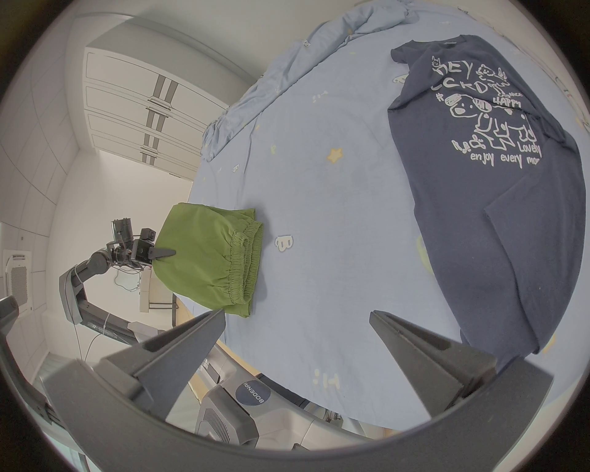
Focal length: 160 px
Operator: what is distance of the spot at pixel (413, 194) to the camera
I need it in mm. Spell it out.
Robot: One hundred seventy-five millimetres
Operator: Depth order question: does the spot at pixel (218, 289) come after the spot at pixel (250, 214) going away from the camera?
Robot: No
Operator: What's the range from the camera to the spot at pixel (172, 284)? I need it in mm. Spell it out.
Robot: Two hundred ninety-six millimetres
Operator: Camera distance of the spot at pixel (422, 232)? I need it in mm. Spell it out.
Robot: One hundred fifty-nine millimetres
